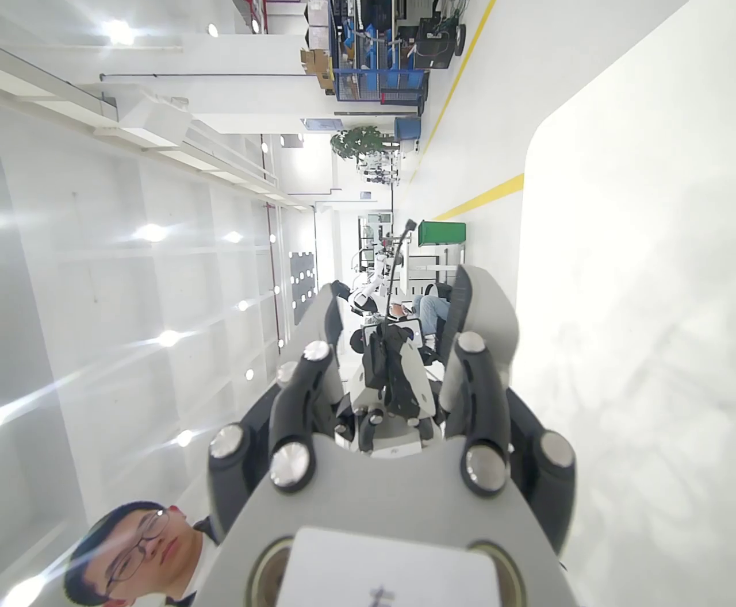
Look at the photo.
Question: I want to know how far the leafy plant at pixel (x=360, y=142) is from the camera.
Answer: 5.09 meters

Question: Measure the green bin at pixel (x=442, y=234) to the leafy plant at pixel (x=360, y=142), straight line.
Answer: 3.61 meters

Question: Tell me the distance between pixel (x=232, y=157) and pixel (x=347, y=94).
Answer: 2.90 meters

Question: Depth reading at the green bin at pixel (x=442, y=234)?
Answer: 2.57 meters

Question: Can you tell me which is farther away, pixel (x=489, y=325) or pixel (x=232, y=157)?
Answer: pixel (x=232, y=157)

Question: Say the depth of pixel (x=347, y=94).
Answer: 4.32 meters

Question: what is distance of pixel (x=173, y=65) to the camera
Answer: 4.04 meters

